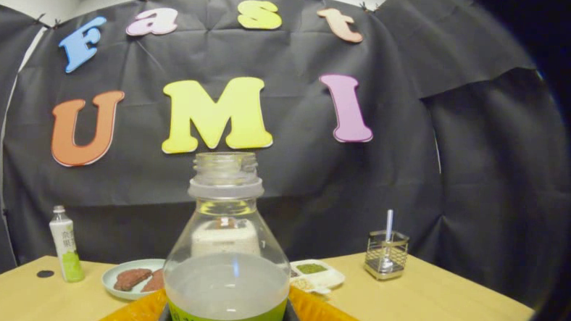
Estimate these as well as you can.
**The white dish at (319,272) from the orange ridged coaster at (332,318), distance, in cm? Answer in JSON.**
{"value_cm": 41.7}

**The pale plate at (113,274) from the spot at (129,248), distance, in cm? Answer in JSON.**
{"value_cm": 20.2}

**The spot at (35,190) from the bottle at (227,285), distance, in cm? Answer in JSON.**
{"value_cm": 91.0}

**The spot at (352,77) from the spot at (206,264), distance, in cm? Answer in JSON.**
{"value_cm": 92.9}

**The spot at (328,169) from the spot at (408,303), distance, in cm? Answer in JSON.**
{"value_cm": 51.7}

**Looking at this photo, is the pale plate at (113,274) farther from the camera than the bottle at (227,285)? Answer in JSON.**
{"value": true}

